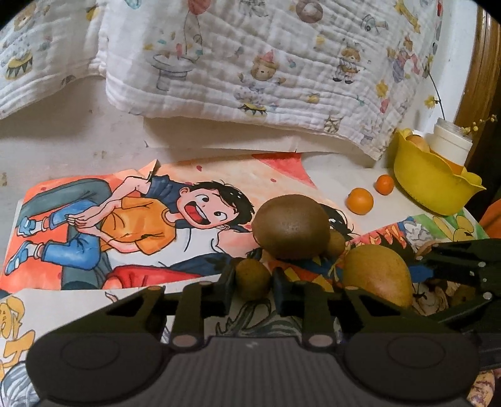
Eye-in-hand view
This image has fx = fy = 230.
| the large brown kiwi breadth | 2.7 inches |
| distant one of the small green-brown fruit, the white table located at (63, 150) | The white table |
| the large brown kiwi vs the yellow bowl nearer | The large brown kiwi |
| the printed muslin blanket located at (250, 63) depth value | 7.6 inches |
